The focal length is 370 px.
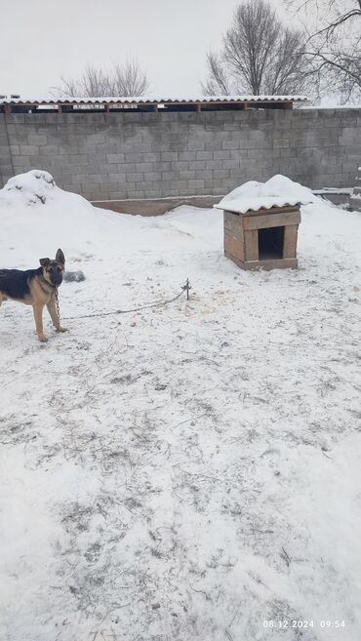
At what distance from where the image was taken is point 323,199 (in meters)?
11.2

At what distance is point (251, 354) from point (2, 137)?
9.58m

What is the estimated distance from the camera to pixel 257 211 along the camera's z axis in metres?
5.63

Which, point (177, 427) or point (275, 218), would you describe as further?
point (275, 218)

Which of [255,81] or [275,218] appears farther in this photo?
[255,81]

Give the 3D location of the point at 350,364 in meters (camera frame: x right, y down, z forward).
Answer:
(1.63, 0.42, 3.54)

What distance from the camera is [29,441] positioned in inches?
108

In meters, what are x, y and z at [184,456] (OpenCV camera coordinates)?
(0.03, 0.93, 2.55)

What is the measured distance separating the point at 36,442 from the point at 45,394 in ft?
2.10

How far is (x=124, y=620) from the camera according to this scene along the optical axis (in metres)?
1.65

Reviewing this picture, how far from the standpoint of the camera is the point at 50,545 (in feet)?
6.48

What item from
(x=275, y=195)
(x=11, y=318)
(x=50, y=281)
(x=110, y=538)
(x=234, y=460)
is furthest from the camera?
(x=275, y=195)

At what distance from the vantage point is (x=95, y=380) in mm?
3480

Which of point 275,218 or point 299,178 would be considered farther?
point 299,178

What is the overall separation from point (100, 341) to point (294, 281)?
3.19 m

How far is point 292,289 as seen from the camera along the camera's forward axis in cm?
547

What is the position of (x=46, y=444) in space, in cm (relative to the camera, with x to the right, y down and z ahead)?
(-98, 90, 270)

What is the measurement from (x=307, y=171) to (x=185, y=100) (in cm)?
414

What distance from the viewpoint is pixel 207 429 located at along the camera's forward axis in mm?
2789

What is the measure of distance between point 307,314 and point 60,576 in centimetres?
385

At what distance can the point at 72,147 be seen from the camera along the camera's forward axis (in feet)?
33.3

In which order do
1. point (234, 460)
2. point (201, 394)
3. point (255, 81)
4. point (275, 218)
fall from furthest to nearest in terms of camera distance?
point (255, 81)
point (275, 218)
point (201, 394)
point (234, 460)

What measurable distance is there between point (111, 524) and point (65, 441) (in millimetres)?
824
